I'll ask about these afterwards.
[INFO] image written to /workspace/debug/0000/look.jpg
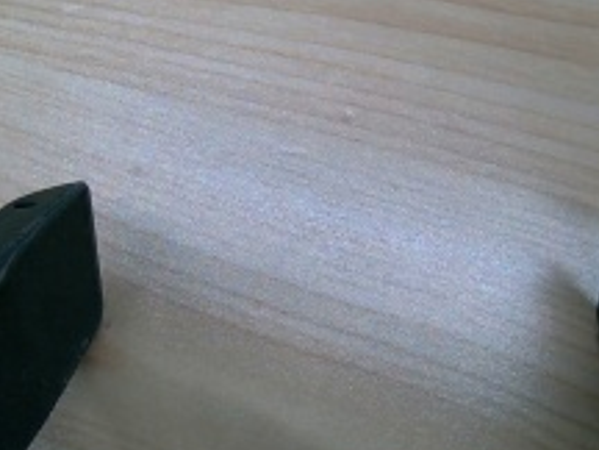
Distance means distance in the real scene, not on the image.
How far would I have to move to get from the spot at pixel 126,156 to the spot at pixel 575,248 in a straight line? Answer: About 3.3 inches apart.
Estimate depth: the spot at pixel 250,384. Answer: It's about 3.8 inches away.
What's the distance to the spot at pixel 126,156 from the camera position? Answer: Approximately 4.5 inches.
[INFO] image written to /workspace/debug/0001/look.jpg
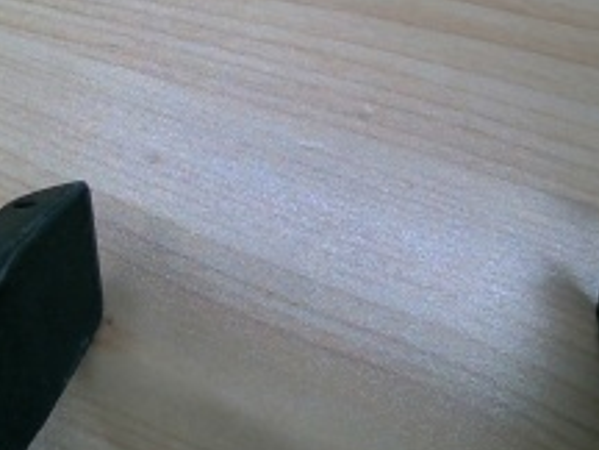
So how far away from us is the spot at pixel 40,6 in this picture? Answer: I'd say 5.1 inches.
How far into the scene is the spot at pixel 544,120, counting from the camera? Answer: The depth is 4.6 inches.
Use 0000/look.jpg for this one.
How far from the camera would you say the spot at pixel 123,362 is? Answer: Close to 3.9 inches.
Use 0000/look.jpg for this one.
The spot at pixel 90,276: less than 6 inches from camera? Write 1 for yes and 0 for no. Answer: 1
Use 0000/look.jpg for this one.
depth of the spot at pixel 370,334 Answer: It's 4.0 inches away.
